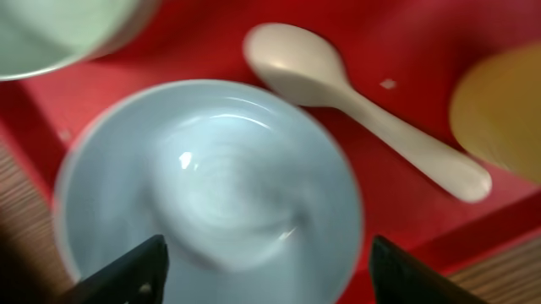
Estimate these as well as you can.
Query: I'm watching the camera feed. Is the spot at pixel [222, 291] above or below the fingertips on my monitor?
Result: The spot at pixel [222, 291] appears below the fingertips in the photo.
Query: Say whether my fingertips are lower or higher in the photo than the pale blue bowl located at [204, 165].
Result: The fingertips are lower in the photo.
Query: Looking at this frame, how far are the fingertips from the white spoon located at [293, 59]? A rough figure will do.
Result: The white spoon located at [293, 59] sits 3 inches from the gripper's fingertips.
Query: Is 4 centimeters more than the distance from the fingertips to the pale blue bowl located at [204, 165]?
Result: no
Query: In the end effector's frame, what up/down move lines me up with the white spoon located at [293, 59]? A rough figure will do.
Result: For the arm to point straight at the white spoon located at [293, 59], its up/down shift in gripper coordinates is 2 inches up.
